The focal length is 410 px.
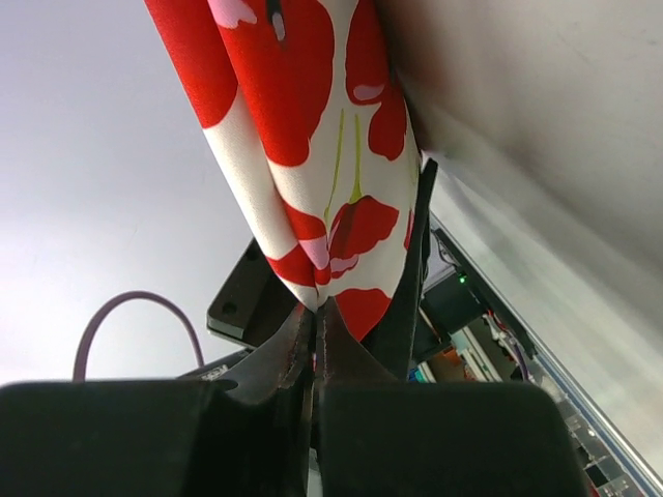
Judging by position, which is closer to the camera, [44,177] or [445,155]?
[445,155]

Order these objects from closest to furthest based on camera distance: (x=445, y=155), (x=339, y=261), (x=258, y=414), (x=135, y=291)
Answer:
(x=258, y=414) → (x=339, y=261) → (x=445, y=155) → (x=135, y=291)

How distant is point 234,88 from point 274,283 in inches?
5.90

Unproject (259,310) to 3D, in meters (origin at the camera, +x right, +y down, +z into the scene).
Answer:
(-0.040, 0.032, 0.224)

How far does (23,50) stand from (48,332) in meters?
0.47

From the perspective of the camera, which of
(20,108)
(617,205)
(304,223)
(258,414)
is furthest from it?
(20,108)

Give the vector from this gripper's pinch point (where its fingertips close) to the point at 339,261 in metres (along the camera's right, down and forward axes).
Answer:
(0.007, -0.016, 0.002)

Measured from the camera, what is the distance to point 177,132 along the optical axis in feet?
2.01

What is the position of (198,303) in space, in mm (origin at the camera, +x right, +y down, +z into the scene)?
(-253, 98, 764)

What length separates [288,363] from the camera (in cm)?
8.5

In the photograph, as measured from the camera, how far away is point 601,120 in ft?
0.21

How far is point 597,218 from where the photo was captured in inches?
3.53

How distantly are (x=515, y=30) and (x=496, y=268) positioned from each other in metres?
0.29

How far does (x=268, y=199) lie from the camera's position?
0.361ft

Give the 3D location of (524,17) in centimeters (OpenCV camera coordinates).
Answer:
(3.1, -3.8, 6.5)

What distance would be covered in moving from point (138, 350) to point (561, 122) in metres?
0.83

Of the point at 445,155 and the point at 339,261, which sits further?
the point at 445,155

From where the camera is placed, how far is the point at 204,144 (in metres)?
0.63

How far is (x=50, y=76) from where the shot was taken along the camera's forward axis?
21.35 inches

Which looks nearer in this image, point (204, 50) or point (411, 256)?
point (204, 50)

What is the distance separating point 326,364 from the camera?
0.08 m

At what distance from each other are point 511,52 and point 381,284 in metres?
0.11

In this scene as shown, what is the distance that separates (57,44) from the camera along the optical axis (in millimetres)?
523

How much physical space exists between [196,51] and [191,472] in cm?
8.5

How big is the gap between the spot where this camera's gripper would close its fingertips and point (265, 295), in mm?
85

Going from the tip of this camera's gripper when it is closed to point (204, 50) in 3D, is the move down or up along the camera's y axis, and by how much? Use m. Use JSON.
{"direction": "up", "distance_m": 0.063}

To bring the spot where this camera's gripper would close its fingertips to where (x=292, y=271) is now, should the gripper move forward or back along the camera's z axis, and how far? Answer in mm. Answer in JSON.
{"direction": "back", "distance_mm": 26}
